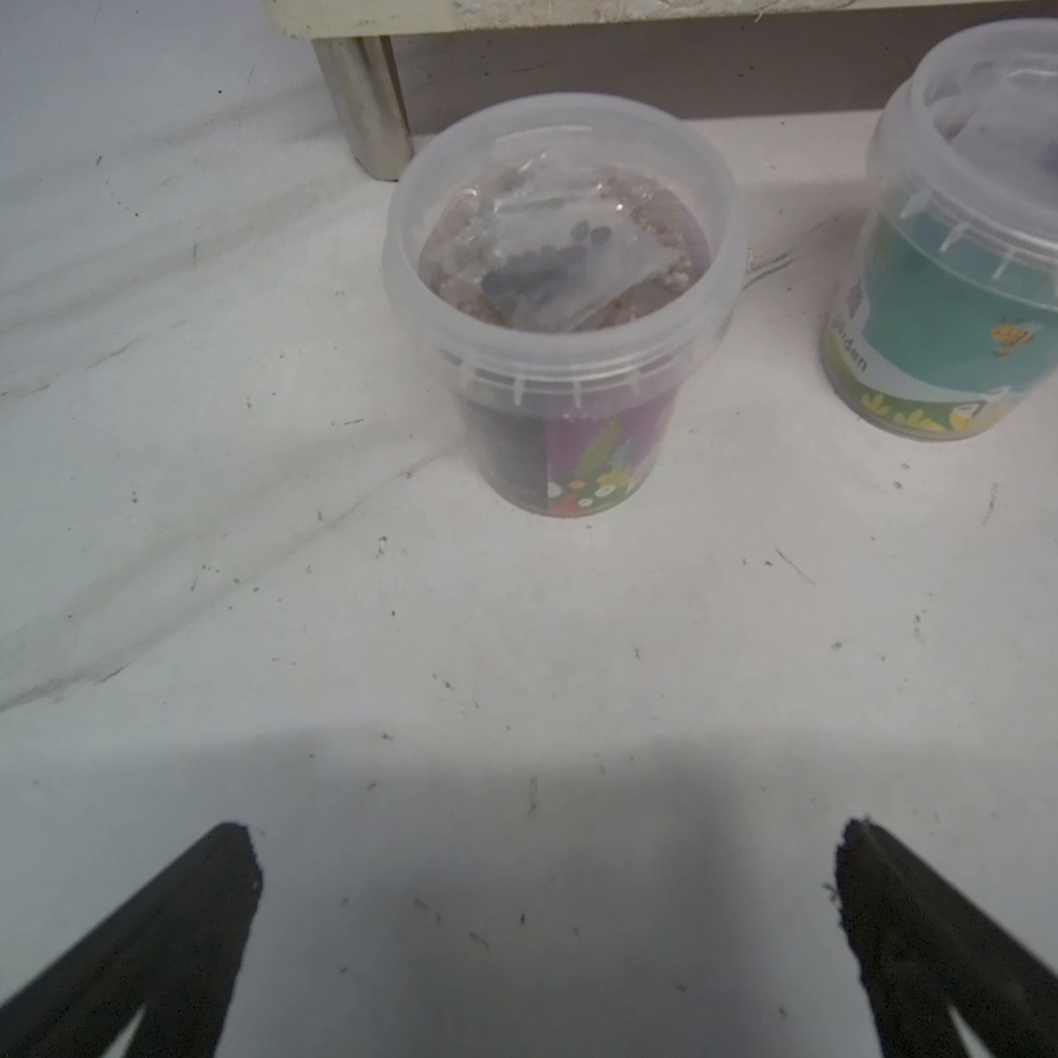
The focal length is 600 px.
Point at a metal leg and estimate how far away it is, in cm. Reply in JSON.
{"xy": [358, 60], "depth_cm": 17.9}
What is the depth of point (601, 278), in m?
0.11
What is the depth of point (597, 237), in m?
0.12
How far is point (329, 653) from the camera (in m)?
0.14
